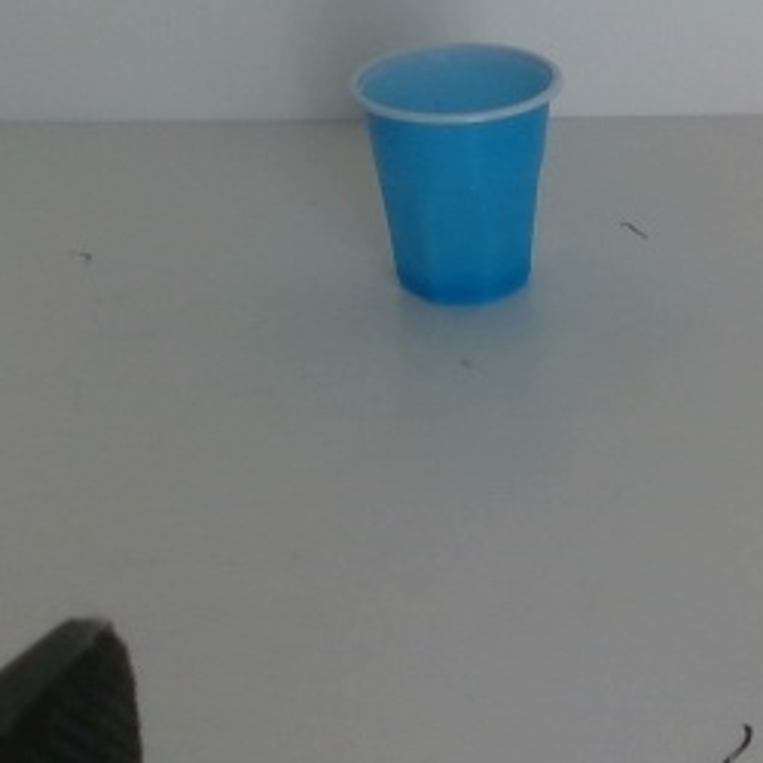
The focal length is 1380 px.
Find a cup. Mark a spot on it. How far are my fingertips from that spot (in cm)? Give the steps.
Where the fingertips would meet: pixel (565, 709), depth ≈ 11.9 cm
Cup: pixel (459, 96), depth ≈ 49.3 cm
Forward = object depth − fingertip depth = 49.3 − 11.9 = 37.4 cm
Right of the fingertips ≈ -1.7 cm
Down from the fingertips ≈ -11.9 cm
Straight-line distance = √(forward² + right² + down²) = √(37.4² + (-1.7)² + (-11.9)²) = 39.3 cm
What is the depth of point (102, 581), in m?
0.36
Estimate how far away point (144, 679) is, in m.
0.33
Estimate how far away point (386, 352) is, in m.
0.46
